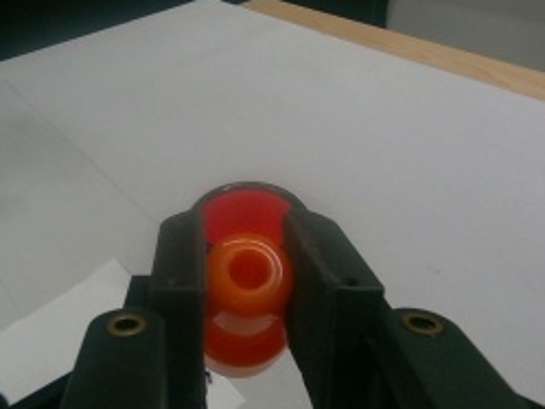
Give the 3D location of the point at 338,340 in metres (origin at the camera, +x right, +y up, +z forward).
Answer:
(0.010, -0.021, 0.075)

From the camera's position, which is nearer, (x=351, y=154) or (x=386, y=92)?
(x=351, y=154)

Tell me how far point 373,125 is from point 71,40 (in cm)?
35.1

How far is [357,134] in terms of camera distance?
35.8 centimetres

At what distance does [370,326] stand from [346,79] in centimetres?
37.8

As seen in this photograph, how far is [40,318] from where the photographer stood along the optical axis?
22.3 centimetres

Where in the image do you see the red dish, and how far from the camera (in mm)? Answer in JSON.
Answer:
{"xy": [244, 211], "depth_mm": 271}

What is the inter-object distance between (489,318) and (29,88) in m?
0.411

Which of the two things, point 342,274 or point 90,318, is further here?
point 90,318

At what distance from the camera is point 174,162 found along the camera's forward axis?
0.330 m

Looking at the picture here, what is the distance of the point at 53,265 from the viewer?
25.1 cm

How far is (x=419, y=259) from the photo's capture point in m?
0.261

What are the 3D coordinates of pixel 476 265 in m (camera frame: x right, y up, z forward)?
(0.102, -0.031, 0.258)

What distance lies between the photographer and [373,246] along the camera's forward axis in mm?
268

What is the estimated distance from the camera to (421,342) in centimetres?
6.7

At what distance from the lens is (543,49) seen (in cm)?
154.8

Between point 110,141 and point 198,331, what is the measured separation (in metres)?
0.310

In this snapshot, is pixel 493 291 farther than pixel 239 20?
No
